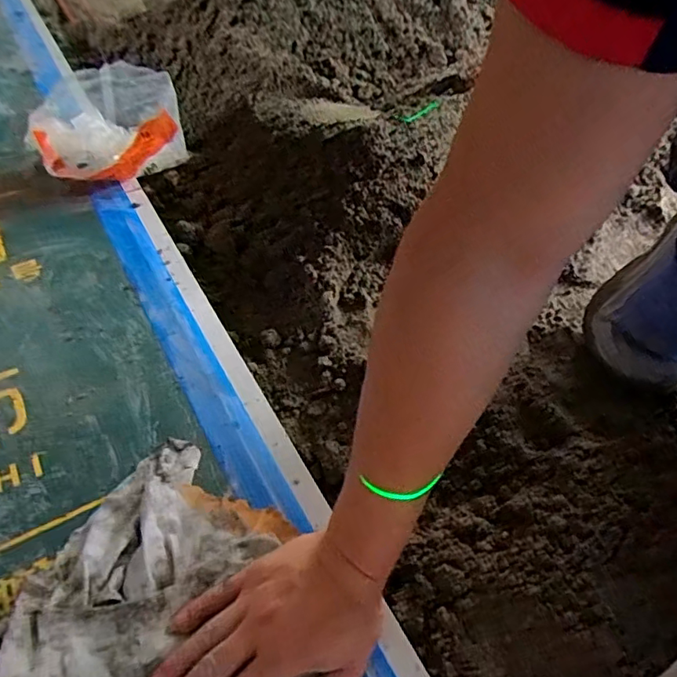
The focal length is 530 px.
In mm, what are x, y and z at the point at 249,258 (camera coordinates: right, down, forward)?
(-112, -101, 669)

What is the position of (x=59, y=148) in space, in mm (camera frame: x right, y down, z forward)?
(-373, -254, 708)

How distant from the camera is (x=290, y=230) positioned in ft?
2.133

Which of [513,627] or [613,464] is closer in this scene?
[513,627]

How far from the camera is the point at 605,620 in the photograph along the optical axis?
403 millimetres

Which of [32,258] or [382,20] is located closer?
[32,258]

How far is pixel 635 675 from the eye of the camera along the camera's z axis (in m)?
0.381

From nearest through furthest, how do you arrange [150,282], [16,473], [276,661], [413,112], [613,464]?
[276,661], [16,473], [613,464], [150,282], [413,112]

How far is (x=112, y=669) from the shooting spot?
13.78 inches

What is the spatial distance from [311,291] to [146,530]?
0.316 meters

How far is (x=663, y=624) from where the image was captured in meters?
0.406

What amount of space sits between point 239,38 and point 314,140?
36.9cm

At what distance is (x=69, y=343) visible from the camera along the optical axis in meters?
0.549

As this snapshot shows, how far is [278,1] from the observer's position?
1.014m

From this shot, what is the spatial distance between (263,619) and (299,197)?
1.574 ft

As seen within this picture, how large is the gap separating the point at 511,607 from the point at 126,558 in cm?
29.9

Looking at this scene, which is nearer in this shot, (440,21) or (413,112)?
(413,112)

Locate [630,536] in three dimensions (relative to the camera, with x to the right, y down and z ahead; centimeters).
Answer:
(24.5, 16.7, 44.5)

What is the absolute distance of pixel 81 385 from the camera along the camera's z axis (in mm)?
517

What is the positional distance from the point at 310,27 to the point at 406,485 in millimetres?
978

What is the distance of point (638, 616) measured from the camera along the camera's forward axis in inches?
16.05

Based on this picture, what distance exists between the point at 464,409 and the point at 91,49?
106.7cm

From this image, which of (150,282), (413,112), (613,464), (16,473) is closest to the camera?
(16,473)
